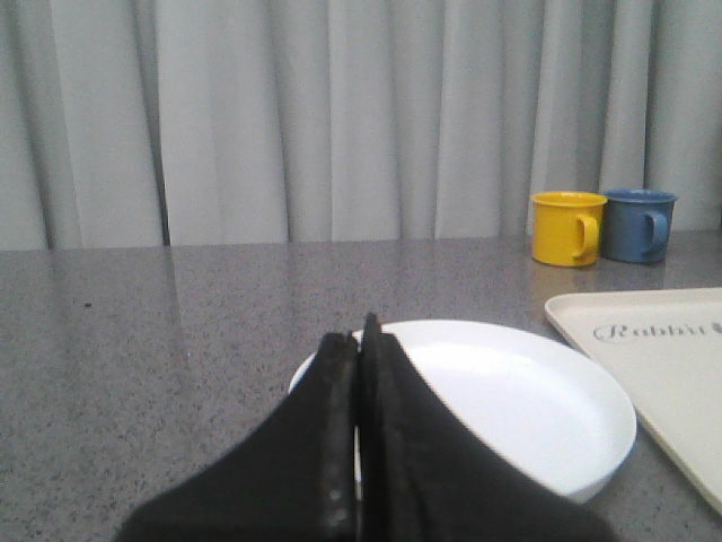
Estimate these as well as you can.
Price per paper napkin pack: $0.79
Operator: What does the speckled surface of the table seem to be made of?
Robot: It looks like stone, such as granite, or a laminate that imitates it.
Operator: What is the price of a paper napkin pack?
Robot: A paper napkin pack costs $0.79.
Operator: closer one? pixel x=377, y=155 / pixel x=616, y=429
Robot: Closer: pixel x=616, y=429
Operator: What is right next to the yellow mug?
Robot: A blue mug is right next to the yellow mug.
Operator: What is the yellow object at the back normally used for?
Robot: Holding drinks
Operator: Report the depth value at the white plate at x=508, y=408. I need it in cm.
Robot: Its depth is about 32.5 centimetres.
